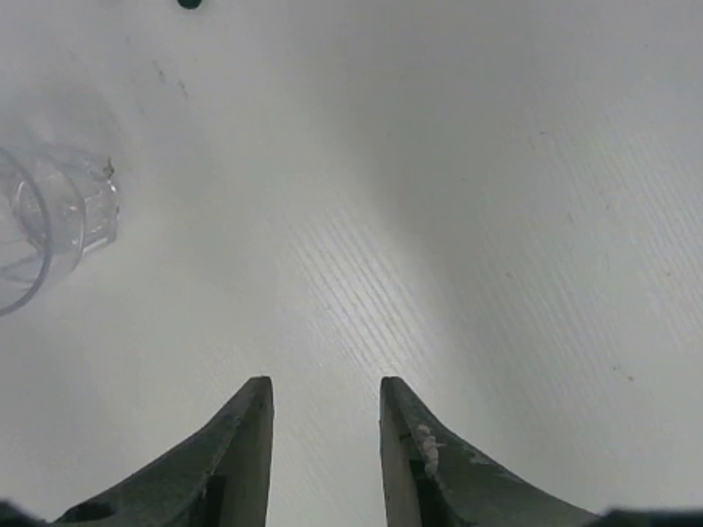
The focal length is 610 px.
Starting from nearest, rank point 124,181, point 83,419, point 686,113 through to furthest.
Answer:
1. point 686,113
2. point 124,181
3. point 83,419

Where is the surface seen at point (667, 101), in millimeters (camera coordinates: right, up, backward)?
(157, 80, -313)

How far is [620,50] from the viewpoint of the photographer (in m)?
0.311

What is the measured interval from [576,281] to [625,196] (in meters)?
0.050

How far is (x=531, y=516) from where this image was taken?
6.7 centimetres

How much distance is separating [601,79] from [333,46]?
5.35 inches

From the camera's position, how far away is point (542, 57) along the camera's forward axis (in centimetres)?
31.5

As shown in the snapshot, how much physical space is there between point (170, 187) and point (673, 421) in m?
0.314

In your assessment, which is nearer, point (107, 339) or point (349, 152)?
point (349, 152)

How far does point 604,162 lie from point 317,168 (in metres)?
0.149

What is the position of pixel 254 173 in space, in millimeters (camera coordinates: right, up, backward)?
(-53, 49, -339)

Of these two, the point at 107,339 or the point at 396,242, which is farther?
the point at 107,339

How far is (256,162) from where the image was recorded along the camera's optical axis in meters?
0.338

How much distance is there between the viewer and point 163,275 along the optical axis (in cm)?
35.6

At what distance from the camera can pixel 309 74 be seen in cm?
32.6

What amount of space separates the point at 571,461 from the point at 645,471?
0.140 feet

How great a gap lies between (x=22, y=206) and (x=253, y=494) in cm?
30.7

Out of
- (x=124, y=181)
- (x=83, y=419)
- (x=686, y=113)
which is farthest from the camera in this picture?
(x=83, y=419)

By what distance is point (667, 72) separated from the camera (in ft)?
1.020

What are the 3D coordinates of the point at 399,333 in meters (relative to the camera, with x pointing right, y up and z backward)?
(0.027, -0.040, -0.350)

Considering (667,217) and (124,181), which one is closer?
(667,217)

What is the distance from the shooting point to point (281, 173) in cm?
33.8

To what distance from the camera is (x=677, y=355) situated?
33.8 centimetres
